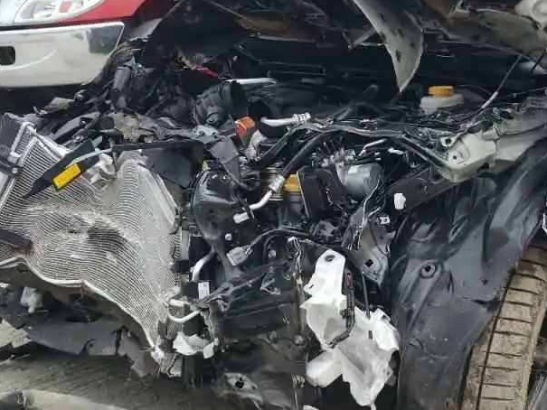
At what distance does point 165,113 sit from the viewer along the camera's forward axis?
3.82m

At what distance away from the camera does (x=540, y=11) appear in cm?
263

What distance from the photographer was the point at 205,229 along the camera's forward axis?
8.82ft

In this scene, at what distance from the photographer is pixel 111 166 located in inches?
115

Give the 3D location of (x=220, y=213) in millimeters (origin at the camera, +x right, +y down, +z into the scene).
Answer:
(-155, 25, 2676)

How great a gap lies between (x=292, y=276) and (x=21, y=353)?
5.49 feet

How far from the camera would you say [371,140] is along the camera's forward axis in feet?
9.22

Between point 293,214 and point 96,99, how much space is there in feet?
4.86

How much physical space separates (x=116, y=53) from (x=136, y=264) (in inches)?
65.7

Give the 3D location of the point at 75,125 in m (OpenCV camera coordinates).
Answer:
(-0.78, -0.32, 3.63)

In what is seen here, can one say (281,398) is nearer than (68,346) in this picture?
Yes

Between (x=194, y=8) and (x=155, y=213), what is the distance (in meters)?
1.38

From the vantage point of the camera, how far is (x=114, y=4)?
7.00 meters

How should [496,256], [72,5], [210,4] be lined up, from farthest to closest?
1. [72,5]
2. [210,4]
3. [496,256]

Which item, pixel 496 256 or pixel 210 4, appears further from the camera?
pixel 210 4

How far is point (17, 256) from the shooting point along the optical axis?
3.14 metres

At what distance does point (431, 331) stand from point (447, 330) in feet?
0.15

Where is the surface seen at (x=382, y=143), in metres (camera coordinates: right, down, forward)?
(0.34, -0.19, 2.75)

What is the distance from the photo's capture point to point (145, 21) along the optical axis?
4.29 meters

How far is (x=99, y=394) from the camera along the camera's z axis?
3.39m

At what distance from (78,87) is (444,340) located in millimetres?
5597

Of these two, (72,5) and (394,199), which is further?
(72,5)

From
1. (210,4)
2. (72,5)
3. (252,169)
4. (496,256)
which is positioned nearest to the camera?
(496,256)
